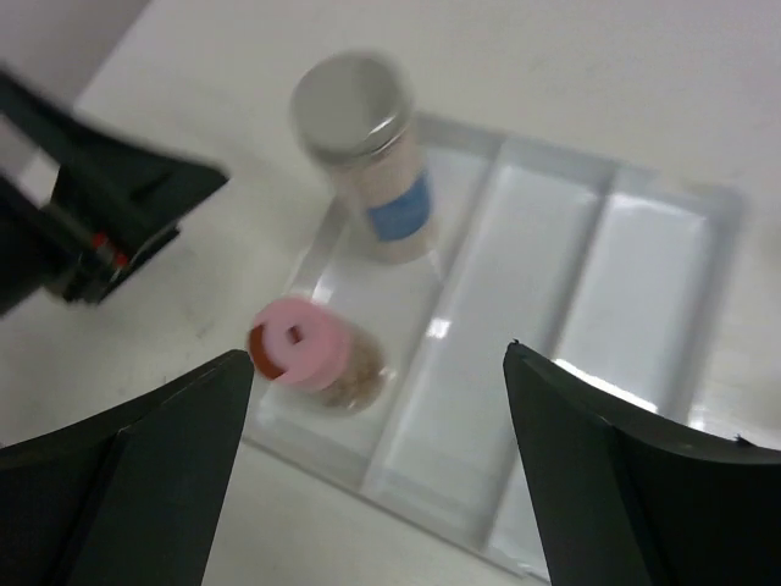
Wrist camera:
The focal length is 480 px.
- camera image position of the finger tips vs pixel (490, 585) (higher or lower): Higher.
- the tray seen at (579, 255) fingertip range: 236 mm.
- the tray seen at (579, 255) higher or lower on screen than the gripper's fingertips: Higher.
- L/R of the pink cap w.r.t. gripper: Left.
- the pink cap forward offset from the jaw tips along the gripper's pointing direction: 55 mm.
